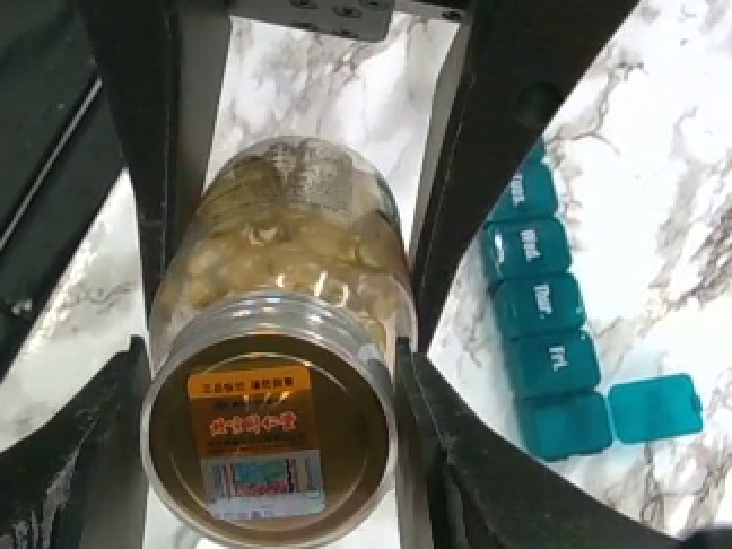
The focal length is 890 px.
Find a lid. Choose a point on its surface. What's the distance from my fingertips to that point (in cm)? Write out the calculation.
Where the fingertips would meet: pixel (274, 379), depth: about 14.9 cm
Lid: pixel (267, 437), depth: about 13.6 cm
Ahead = object depth - fingertip depth = 13.6 - 14.9 = -1.3 cm
Right of the fingertips: about -0.1 cm
Down from the fingertips: about 0.7 cm
Total distance = sqrt(ahead^2 + right^2 + down^2) = sqrt((-1.3)^2 + (-0.1)^2 + 0.7^2) = 1.5 cm
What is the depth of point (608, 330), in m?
0.452
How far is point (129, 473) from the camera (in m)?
0.128
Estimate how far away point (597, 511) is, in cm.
8.2
